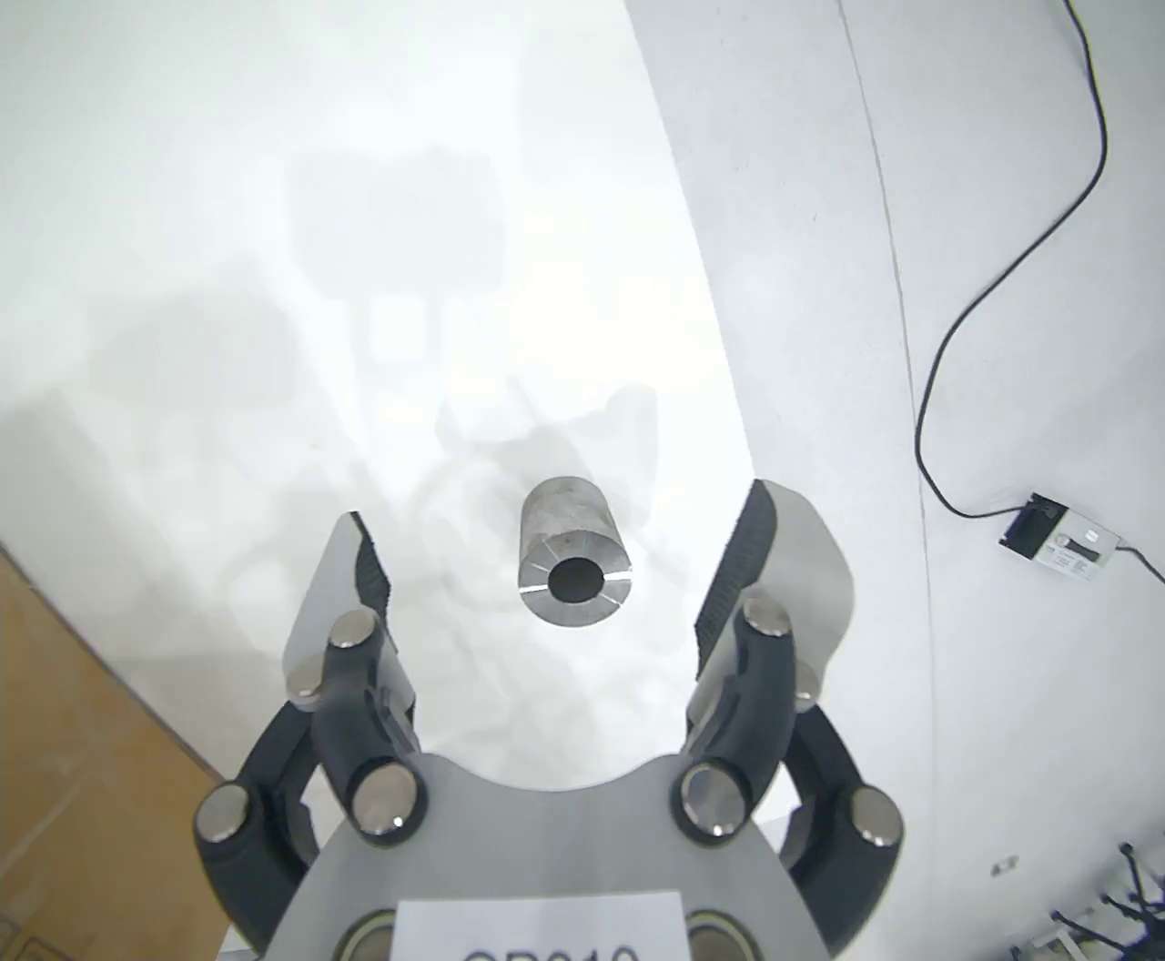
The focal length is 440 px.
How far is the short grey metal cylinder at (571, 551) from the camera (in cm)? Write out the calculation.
Real size ≈ 3.4 cm
Edges: (520, 551), (625, 551)
Size in pixels = 625 − 520 = 105 px
Distance = focal length × real size ÷ size in pixels = 440 × 3.4 ÷ 105 = 14.2 cm
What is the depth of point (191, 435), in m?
0.166
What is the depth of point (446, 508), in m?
0.186
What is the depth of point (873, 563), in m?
0.964
